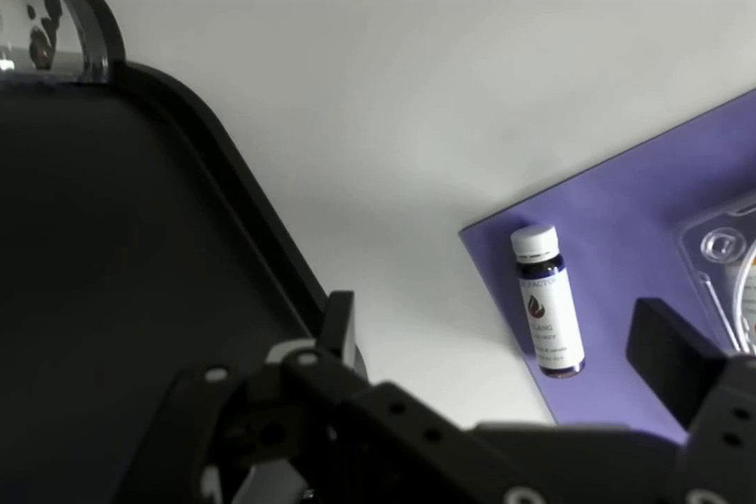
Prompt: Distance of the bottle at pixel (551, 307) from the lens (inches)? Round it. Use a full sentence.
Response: The bottle at pixel (551, 307) is at a depth of 10 inches.

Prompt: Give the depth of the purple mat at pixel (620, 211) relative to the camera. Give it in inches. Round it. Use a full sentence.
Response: The camera is separated from the purple mat at pixel (620, 211) by 10 inches.

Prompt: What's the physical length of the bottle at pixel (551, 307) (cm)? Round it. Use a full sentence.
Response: The maximum extent of the bottle at pixel (551, 307) is roughly 8 centimetres.

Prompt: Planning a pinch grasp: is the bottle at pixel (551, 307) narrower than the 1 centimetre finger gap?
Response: no

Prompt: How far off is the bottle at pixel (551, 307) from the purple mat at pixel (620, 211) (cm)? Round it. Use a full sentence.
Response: The actual distance between the purple mat at pixel (620, 211) and the bottle at pixel (551, 307) is close to 6 centimetres.

